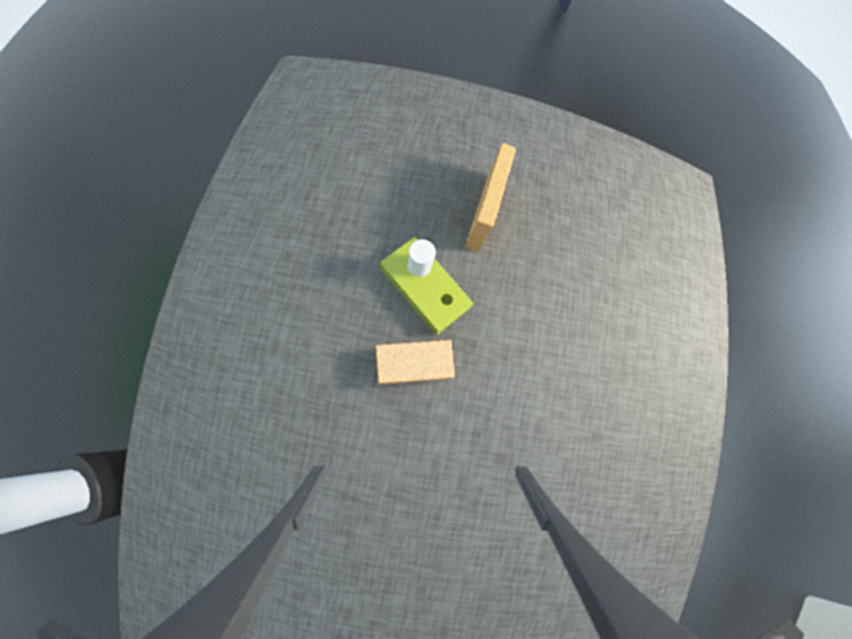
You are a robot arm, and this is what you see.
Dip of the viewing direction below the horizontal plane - 76°
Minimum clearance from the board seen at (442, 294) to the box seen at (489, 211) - 1.7 inches
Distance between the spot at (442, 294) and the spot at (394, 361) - 3.3 inches
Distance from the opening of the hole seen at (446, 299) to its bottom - 0.5 inches
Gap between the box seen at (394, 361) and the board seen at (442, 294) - 0.4 inches
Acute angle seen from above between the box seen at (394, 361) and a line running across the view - 5°
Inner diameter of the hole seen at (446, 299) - 0.5 inches
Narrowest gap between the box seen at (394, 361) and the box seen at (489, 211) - 4.4 inches
